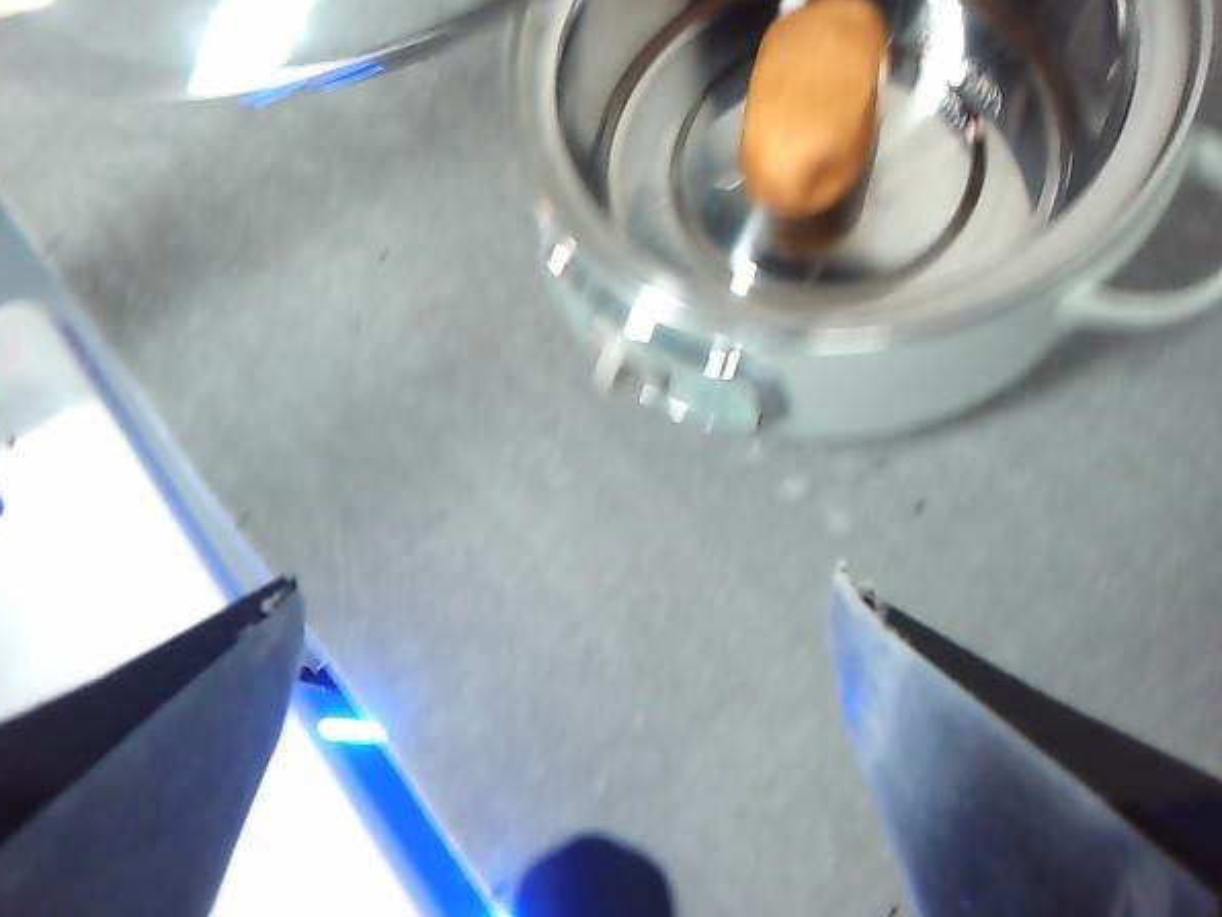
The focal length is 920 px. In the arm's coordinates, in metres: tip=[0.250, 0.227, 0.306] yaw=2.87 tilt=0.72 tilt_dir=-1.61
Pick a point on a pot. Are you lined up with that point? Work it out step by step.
Pot: pixel (1050, 54)
Spot straight below the gripper: (701, 689)
Offset right in the image ≈ 0.149 m
Offset up in the image ≈ 0.238 m
Image right, in the arm's axes = (cos(yaw), sin(yaw)) = (cos(2.87), sin(2.87)) = (-0.963, 0.268)
Image up, in the arm's axes = (-sin(yaw), cos(yaw)) = (-0.268, -0.963)
Move = offset right × image right + offset up × image up = 0.149 × (-0.963, 0.268) + 0.238 × (-0.268, -0.963) = (-0.207, -0.189) m
Goal = tip + move = (0.250, 0.227) + (-0.207, -0.189) = (0.043, 0.038) m
Length of the move = √((-0.207)² + (-0.189)²) = 0.280 m
Lined up (within 0.02 m)? 0.280 ≥ 0.02, so no
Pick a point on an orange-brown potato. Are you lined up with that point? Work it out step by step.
Orange-brown potato: pixel (815, 87)
Spot straight below the gripper: (701, 689)
Offset right in the image ≈ 0.056 m
Offset up in the image ≈ 0.213 m
Image right, in the arm's axes = (cos(yaw), sin(yaw)) = (cos(2.87), sin(2.87)) = (-0.963, 0.268)
Image up, in the arm's axes = (-sin(yaw), cos(yaw)) = (-0.268, -0.963)
Move = offset right × image right + offset up × image up = 0.056 × (-0.963, 0.268) + 0.213 × (-0.268, -0.963) = (-0.111, -0.190) m
Goal = tip + move = (0.250, 0.227) + (-0.111, -0.190) = (0.139, 0.037) m
Length of the move = √((-0.111)² + (-0.190)²) = 0.220 m
Lined up (within 0.02 m)? 0.220 ≥ 0.02, so no
